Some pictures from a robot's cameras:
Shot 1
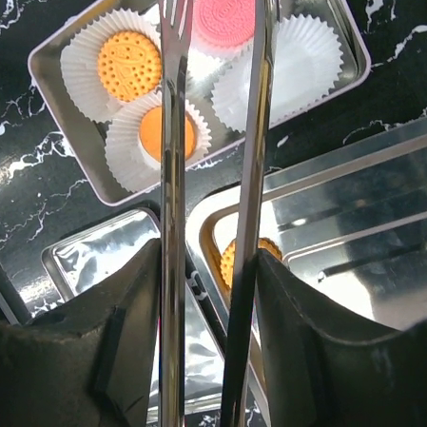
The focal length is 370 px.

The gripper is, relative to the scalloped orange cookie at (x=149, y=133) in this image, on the right.
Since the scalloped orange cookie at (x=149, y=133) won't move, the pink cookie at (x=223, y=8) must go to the left in the image to meet it.
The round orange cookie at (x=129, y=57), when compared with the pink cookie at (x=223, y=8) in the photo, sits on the left.
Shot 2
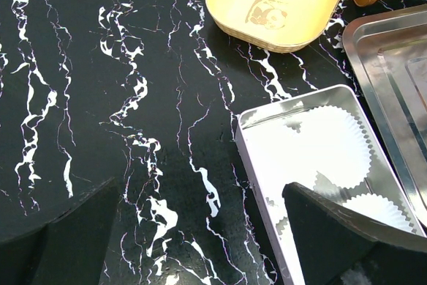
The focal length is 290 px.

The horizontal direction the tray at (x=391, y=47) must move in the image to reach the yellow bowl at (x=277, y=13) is left.
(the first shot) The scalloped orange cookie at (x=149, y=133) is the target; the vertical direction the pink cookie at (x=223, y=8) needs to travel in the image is down.
